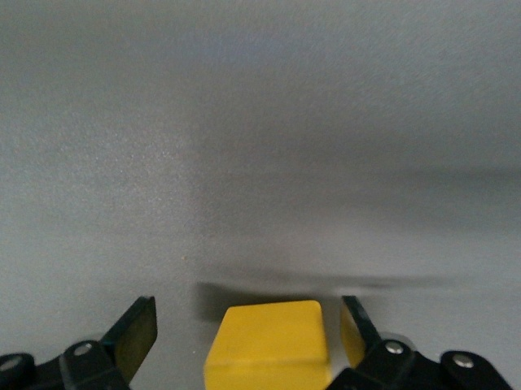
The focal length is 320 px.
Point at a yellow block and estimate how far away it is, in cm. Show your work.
Location: (270, 347)
Edges: (212, 345), (326, 345)
Span in pixels = 326 - 212 = 114 px
Real span: about 4.7 cm
Depth = focal length * real span / span in pixels = 320 * 4.7 / 114 = 13.2 cm
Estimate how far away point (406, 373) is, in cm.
9.3
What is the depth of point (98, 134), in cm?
16.4
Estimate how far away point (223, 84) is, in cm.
15.6
